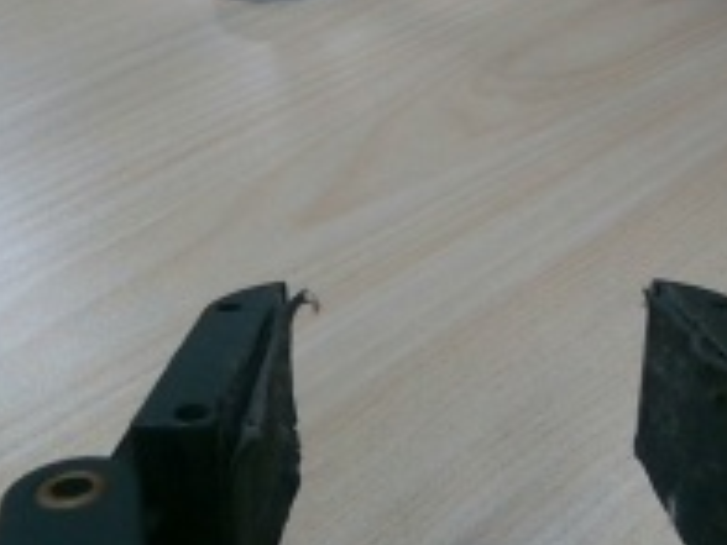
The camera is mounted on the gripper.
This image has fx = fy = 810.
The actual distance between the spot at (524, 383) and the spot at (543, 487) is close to 2.4cm.
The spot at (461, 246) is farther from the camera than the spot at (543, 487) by 5.3cm.
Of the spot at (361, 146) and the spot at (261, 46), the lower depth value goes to the spot at (361, 146).
